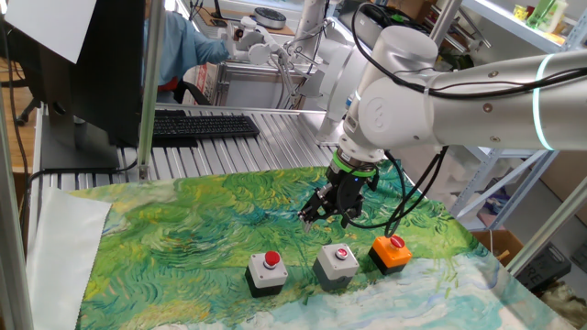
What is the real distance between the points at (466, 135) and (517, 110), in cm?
6.7
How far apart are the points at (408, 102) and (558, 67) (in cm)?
16.3
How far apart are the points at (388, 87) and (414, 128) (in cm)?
6.5
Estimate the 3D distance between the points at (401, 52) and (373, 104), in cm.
12.9
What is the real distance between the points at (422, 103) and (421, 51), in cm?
15.7
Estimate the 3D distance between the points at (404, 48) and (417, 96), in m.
0.155
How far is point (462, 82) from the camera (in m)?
0.469
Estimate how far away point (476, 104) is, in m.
0.451
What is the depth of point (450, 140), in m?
0.501
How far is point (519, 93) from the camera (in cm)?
41.5
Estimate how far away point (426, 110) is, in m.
0.500
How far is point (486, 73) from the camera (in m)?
0.453
